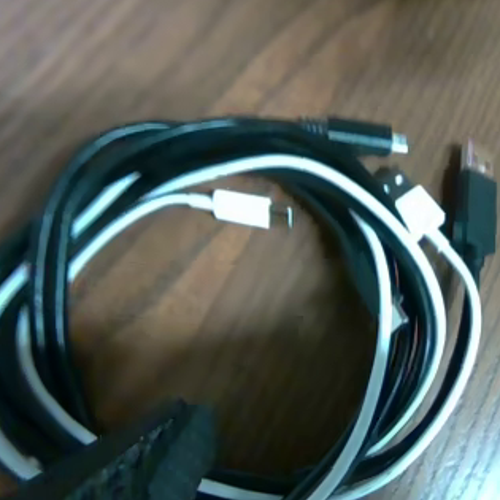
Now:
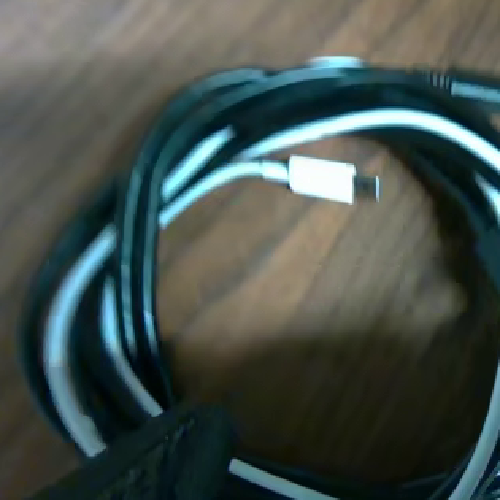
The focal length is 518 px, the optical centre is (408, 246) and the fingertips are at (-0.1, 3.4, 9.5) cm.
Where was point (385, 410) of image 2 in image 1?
[278, 408]
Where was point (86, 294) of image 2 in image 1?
[1, 321]
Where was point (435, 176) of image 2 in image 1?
[319, 209]
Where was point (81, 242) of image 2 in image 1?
out of view
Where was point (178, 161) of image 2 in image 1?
[85, 205]
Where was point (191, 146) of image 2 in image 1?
[97, 192]
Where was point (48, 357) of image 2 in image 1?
out of view
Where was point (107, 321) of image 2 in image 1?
[22, 345]
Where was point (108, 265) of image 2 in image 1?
[23, 296]
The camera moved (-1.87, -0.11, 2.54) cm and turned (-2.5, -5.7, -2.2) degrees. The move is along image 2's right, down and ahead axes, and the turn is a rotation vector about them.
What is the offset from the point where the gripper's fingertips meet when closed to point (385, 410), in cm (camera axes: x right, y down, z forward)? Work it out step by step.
In image 1: (278, 408)
Lens distortion: small
With the camera's turn undone = (278, 408) rotated by (2.5, 5.7, 2.2) degrees = (327, 377)
Parallax in x = 327 − 385 = -58 px
Pixels from centre = 327 − 408 = -81 px
Depth = (focal length × move right − pixels from centre × move ahead) / parallax = (518 × (-1.87) − (-81) × 2.54) / (-58) = (-968.66 − (-205.74)) / (-58) = -762.92 / (-58) = 13.2 cm
Right of the camera = (x − centre x) × depth / focal length = (385 − 408) × 13.2 / 518 = -0.6 cm
Down from the camera = (y − centre y) × depth / focal length = (410 − 246) × 13.2 / 518 = 4.2 cm
Offset = (right, down, depth) − fingertips = (-0.6, 4.2, 13.2) − (-0.1, 3.4, 9.5) = (-0.5, 0.8, 3.7) cm
Between the fingers? no
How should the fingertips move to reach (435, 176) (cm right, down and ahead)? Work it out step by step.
In image 1: (319, 209)
Lens distortion: small
With the camera's turn undone = (319, 209) rotated by (2.5, 5.7, 2.2) degrees = (373, 184)
Parallax in x = 373 − 435 = -62 px
Pixels from centre = 373 − 408 = -35 px
Depth = (focal length × move right − pixels from centre × move ahead) / parallax = (518 × (-1.87) − (-35) × 2.54) / (-62) = (-968.66 − (-88.9)) / (-62) = -879.76 / (-62) = 14.2 cm
Right of the camera = (x − centre x) × depth / focal length = (435 − 408) × 14.2 / 518 = 0.7 cm
Down from the camera = (y − centre y) × depth / focal length = (176 − 246) × 14.2 / 518 = -1.9 cm
Offset = (right, down, depth) − fingertips = (0.7, -1.9, 14.2) − (-0.1, 3.4, 9.5) = (0.8, -5.3, 4.7) cm
Between the fingers? no
